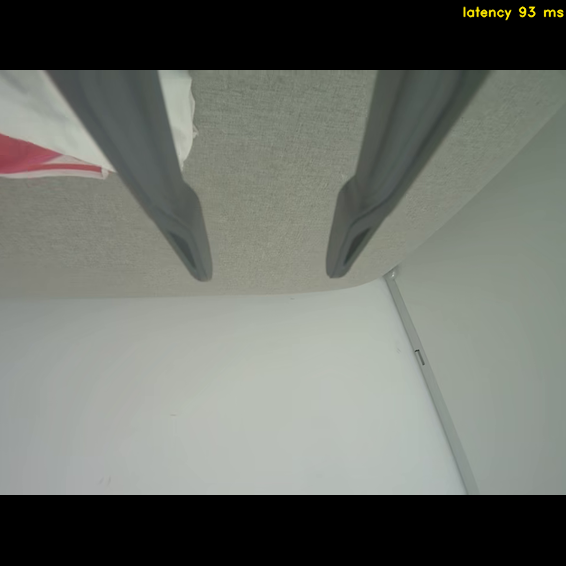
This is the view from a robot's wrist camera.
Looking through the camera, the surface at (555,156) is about 43.7 centimeters away.
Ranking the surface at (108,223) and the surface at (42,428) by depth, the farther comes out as the surface at (42,428).
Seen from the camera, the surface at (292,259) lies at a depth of 39.7 centimeters.
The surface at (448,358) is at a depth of 62.7 centimeters.
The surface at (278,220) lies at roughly 31.5 centimeters from the camera.
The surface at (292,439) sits 54.3 centimeters from the camera.
